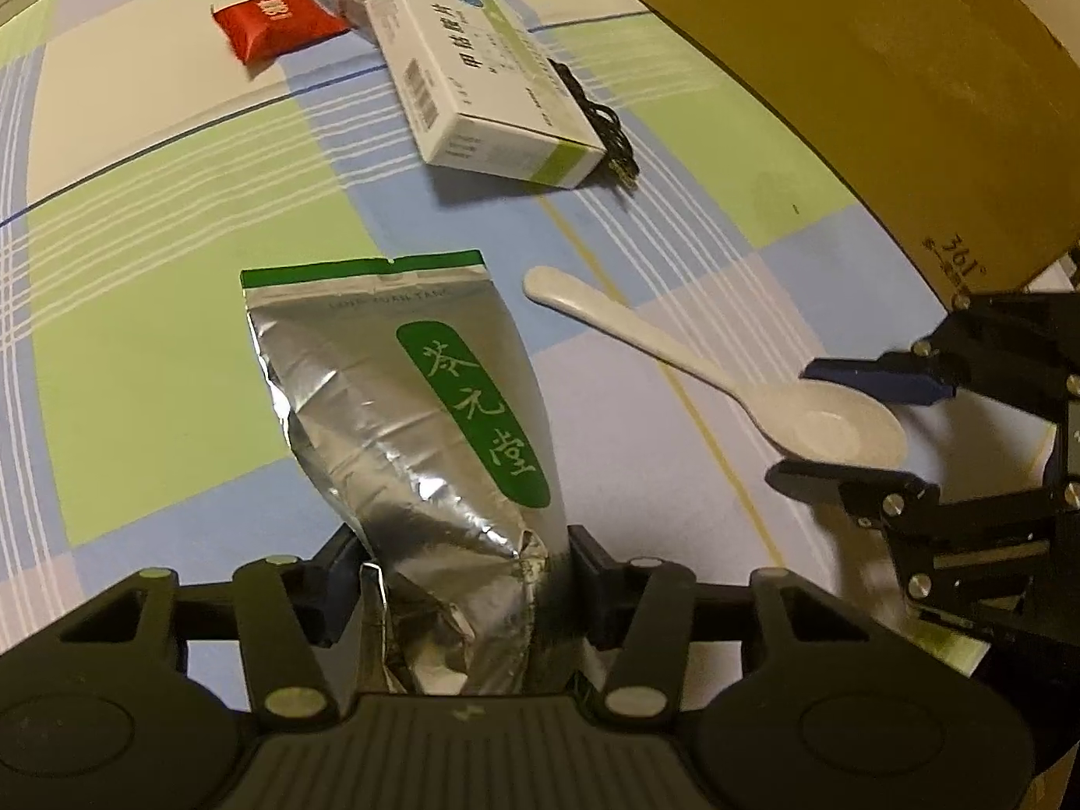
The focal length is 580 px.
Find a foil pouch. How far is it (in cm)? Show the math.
Location: (400, 378)
Edge pixels: (329, 502), (549, 436)
Apparent size = √((549 − 329)² + (502 − 436)²) = 230 px
Physical size ≈ 5.6 cm
Distance from the camera = focal length × physical size / apparent size = 580 × 5.6 / 230 = 14.1 cm
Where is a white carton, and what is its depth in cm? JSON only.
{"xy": [486, 103], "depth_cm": 18.5}
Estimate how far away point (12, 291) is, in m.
0.19
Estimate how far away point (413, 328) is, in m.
0.15
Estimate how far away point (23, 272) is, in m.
0.20
